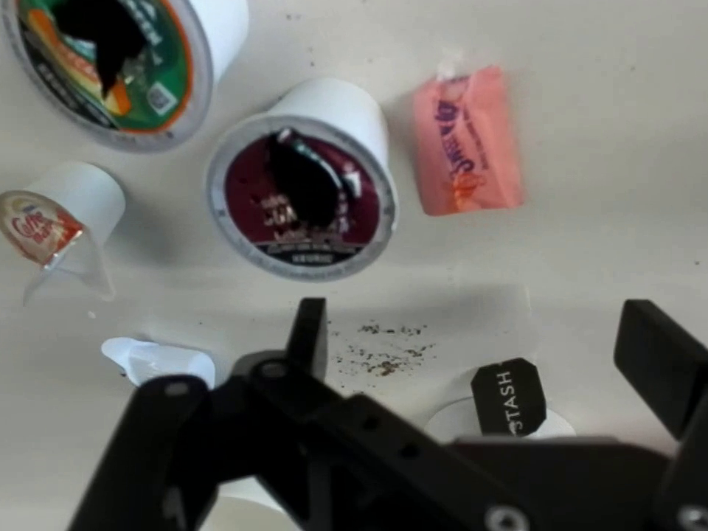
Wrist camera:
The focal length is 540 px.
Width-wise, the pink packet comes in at 2.9 cm.
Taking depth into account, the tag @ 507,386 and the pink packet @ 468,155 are 10.3 cm apart.
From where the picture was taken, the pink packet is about 16.4 cm away.
